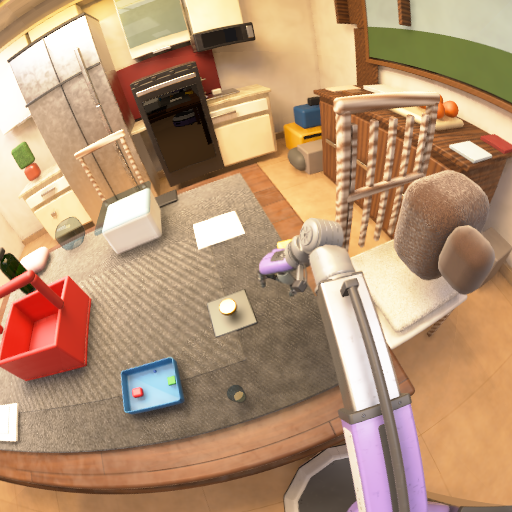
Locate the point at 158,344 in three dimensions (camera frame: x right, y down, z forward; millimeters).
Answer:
(-317, 287, 773)

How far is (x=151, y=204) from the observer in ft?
3.63

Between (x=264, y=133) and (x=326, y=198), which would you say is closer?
(x=326, y=198)

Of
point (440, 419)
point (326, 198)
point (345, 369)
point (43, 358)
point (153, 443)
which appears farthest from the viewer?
point (326, 198)

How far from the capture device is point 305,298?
806 millimetres

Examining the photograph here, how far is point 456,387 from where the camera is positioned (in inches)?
42.34

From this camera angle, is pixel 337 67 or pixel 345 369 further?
pixel 337 67

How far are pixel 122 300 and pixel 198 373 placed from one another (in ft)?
1.51

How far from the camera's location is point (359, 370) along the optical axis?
0.32 m

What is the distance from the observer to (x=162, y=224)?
121.1 centimetres

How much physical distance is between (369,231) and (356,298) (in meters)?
1.88

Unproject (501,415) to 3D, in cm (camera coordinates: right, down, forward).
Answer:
(147.2, 95.7, 84.2)

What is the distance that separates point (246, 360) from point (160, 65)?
3142 millimetres

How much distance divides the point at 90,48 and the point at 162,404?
275.9cm

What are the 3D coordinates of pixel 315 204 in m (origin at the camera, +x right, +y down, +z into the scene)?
(0.556, -0.481, 2.360)

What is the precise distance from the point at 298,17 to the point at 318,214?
8.821 ft

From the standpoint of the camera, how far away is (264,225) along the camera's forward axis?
1070mm

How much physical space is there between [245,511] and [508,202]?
8.501 ft

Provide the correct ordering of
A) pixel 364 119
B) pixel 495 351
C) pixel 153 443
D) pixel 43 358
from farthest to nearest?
pixel 364 119 → pixel 495 351 → pixel 43 358 → pixel 153 443

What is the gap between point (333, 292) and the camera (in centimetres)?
38.5

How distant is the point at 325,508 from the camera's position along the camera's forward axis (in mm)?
692

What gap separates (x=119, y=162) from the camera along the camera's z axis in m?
2.39

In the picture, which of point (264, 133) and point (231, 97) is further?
point (264, 133)
